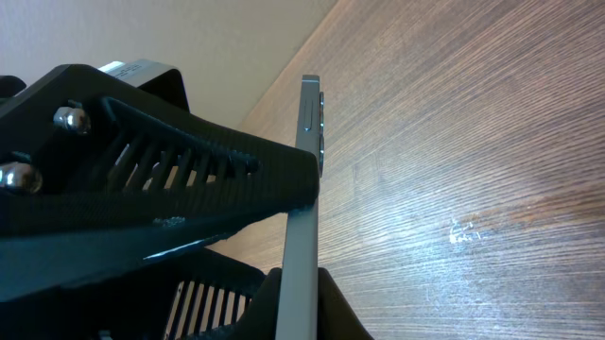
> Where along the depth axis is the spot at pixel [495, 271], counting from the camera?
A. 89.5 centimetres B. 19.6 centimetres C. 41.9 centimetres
B
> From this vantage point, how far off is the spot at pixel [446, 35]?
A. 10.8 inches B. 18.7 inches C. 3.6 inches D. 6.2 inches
A
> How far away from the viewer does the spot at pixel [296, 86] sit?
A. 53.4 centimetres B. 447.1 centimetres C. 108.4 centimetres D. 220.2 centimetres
A
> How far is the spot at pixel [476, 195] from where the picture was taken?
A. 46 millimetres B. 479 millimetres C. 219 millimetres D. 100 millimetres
C
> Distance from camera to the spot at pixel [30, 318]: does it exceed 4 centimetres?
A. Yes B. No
A
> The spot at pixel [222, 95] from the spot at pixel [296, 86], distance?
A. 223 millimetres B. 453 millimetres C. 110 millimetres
A
